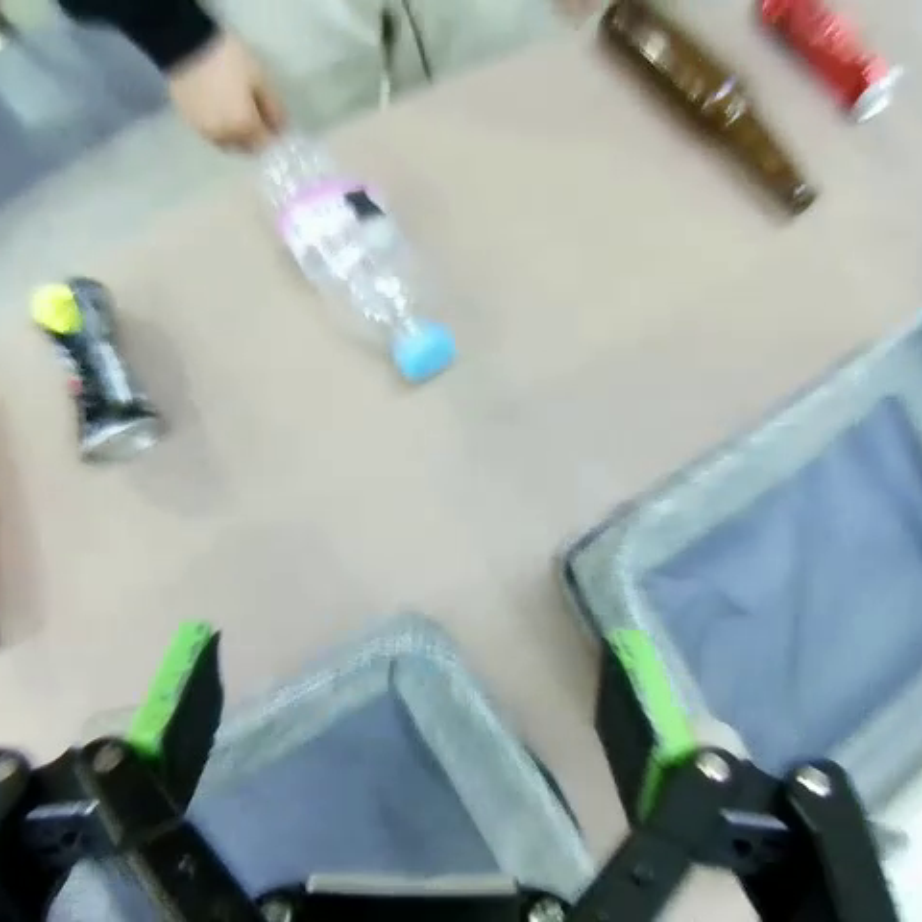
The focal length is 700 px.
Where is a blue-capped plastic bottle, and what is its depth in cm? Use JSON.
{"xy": [335, 225], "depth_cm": 37.5}
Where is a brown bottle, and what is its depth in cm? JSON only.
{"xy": [652, 43], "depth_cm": 37.6}
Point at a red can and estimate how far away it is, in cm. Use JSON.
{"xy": [817, 33], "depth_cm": 36.9}
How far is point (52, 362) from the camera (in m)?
0.425
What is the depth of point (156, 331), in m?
0.419
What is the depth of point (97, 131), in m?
1.587
